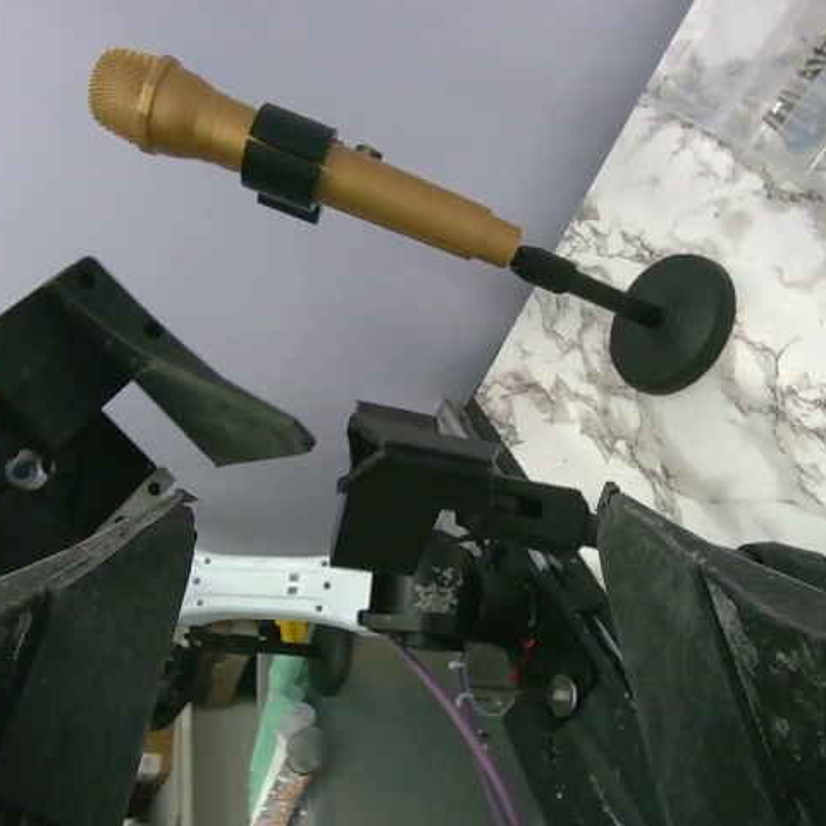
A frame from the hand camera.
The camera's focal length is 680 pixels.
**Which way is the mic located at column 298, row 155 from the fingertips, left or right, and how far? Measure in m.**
Probably 0.055 meters to the left.

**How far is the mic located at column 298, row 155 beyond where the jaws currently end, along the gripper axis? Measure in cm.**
23.9 centimeters or so.

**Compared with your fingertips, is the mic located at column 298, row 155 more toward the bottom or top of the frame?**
The mic located at column 298, row 155 is closer to the top edge than the fingertips.

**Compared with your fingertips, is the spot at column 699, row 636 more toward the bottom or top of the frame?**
The spot at column 699, row 636 is nearer the bottom of the frame than the fingertips.

